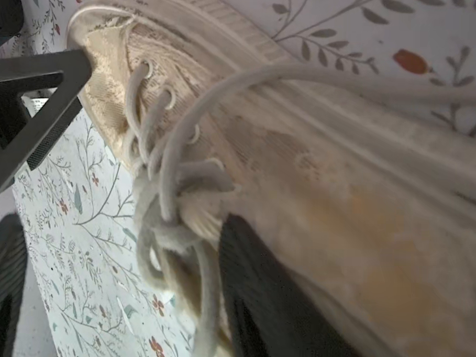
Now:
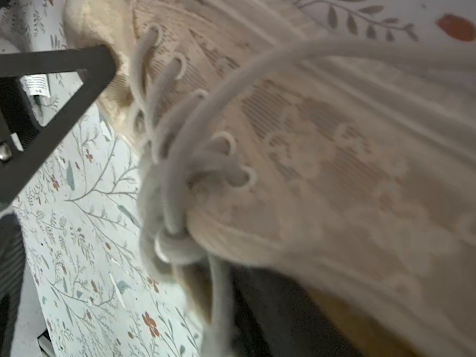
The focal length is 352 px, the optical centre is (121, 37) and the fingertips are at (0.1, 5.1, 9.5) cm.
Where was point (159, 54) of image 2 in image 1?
[151, 86]
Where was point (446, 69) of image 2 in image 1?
[403, 99]
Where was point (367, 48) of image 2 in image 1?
[332, 77]
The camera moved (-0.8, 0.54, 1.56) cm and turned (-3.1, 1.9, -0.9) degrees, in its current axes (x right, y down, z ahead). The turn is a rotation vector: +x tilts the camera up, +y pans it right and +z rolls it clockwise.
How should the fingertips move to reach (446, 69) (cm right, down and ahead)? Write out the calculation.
Same point in image 1: (403, 99)
Lens distortion: small
Corrected for the turn = (403, 99) rotated by (3.1, -1.9, 0.9) degrees = (381, 82)
Shift in x = 381 - 446 = -65 px
Pixels from centre = 381 - 121 = 260 px
Depth = (focal length × move right - pixels from centre × move ahead) / shift = (352 × (-0.8) - 260 × 1.56) / (-65) = (-281.6 - 405.6) / (-65) = -687.2 / (-65) = 10.6 cm
Right of the camera = (x - centre x) × depth / focal length = (446 - 121) × 10.6 / 352 = 9.8 cm
Down from the camera = (y - centre y) × depth / focal length = (69 - 37) × 10.6 / 352 = 1.0 cm
Offset = (right, down, depth) - fingertips = (9.8, 1.0, 10.6) - (0.1, 5.1, 9.5) = (9.7, -4.1, 1.1) cm
Would closing now pinch that exact spot? no
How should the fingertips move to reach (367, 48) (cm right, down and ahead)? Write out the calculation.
Same point in image 1: (332, 77)
Lens distortion: small
Corrected for the turn = (332, 77) rotated by (3.1, -1.9, 0.9) degrees = (315, 60)
Shift in x = 315 - 367 = -52 px
Pixels from centre = 315 - 121 = 194 px
Depth = (focal length × move right - pixels from centre × move ahead) / shift = (352 × (-0.8) - 194 × 1.56) / (-52) = (-281.6 - 302.64) / (-52) = -584.24 / (-52) = 11.2 cm
Right of the camera = (x - centre x) × depth / focal length = (367 - 121) × 11.2 / 352 = 7.8 cm
Down from the camera = (y - centre y) × depth / focal length = (48 - 37) × 11.2 / 352 = 0.3 cm
Offset = (right, down, depth) - fingertips = (7.8, 0.3, 11.2) - (0.1, 5.1, 9.5) = (7.7, -4.8, 1.7) cm
Would closing now pinch that exact spot? no
